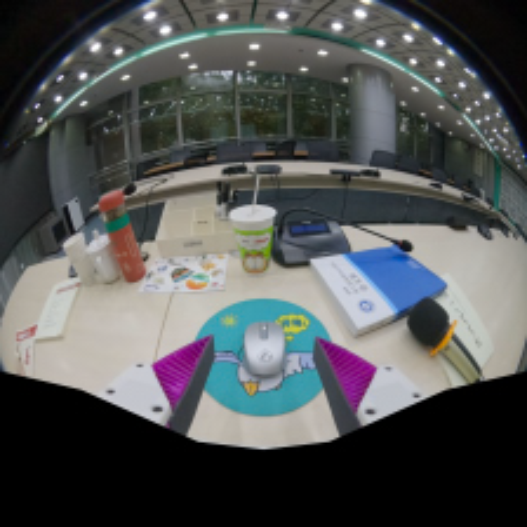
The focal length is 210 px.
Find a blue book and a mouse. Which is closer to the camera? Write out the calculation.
Blue book: pixel (375, 288), depth ≈ 35.8 cm
Mouse: pixel (264, 342), depth ≈ 27.0 cm
Depths: 27.0 < 35.8
Closer: mouse
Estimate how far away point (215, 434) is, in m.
0.182
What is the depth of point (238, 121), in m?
4.139
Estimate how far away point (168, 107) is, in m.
3.424
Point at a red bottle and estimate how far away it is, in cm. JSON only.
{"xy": [111, 210], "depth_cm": 34.2}
